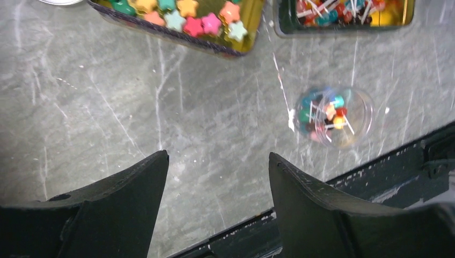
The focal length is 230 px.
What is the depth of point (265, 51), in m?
0.309
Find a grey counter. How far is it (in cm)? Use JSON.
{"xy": [107, 108], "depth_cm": 27.3}
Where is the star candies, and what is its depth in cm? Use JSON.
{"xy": [211, 23], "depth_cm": 26.9}
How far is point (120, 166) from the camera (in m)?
0.289
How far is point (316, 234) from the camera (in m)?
0.070
